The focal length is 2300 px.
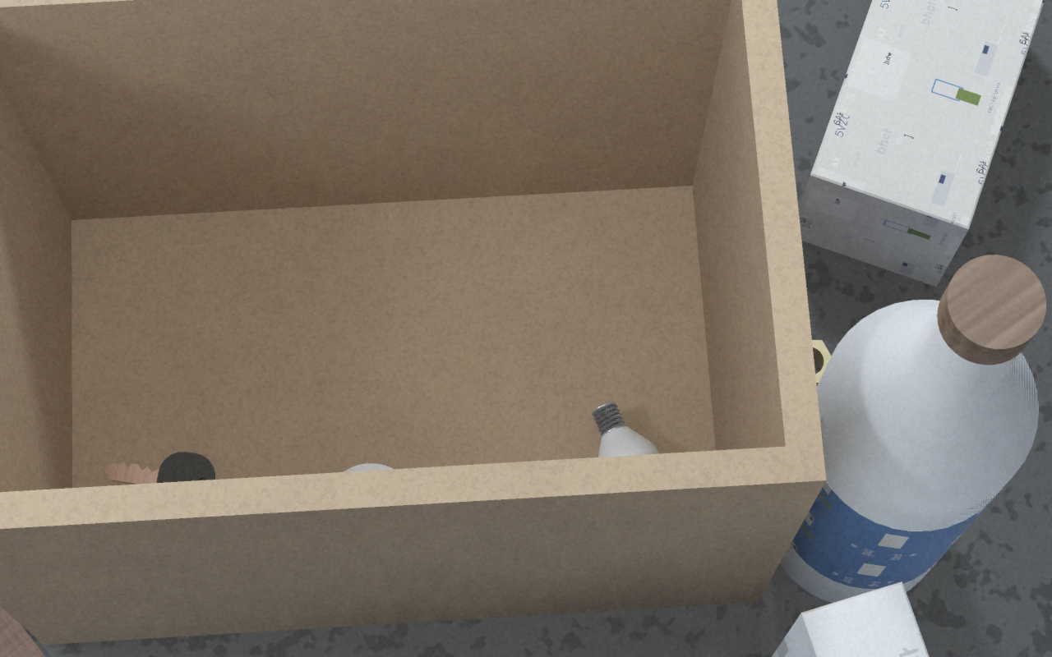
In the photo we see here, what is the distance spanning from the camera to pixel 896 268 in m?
1.01

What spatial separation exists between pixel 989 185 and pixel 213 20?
1.242 ft

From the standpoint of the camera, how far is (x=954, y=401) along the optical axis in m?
0.74

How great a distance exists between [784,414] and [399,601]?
22.0 centimetres

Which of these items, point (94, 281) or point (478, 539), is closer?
point (478, 539)

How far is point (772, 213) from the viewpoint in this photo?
788 mm

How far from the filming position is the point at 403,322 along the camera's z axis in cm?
100.3

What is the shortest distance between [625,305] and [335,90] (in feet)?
0.59

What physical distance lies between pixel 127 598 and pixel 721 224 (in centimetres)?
27.4

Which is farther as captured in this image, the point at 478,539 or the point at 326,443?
the point at 326,443

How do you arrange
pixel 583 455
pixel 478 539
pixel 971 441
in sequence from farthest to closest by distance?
pixel 583 455 > pixel 478 539 > pixel 971 441

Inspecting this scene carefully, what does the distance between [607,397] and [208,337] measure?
0.18 metres

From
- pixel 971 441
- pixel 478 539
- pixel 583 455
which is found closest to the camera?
pixel 971 441

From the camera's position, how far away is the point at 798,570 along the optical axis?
95.4 cm

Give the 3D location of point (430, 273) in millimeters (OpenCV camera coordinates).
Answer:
(-42, -24, 1009)

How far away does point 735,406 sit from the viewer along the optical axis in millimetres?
901

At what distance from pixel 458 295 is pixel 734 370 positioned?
0.516ft

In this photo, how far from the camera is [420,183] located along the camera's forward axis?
1.00 meters

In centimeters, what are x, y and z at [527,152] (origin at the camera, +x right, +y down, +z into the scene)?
(0.1, -7.5, 97.2)

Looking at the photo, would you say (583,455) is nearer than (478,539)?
No

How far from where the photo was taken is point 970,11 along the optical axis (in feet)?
3.18

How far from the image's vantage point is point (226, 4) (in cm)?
81.8

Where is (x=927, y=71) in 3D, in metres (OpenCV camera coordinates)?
(0.168, -0.108, 0.960)
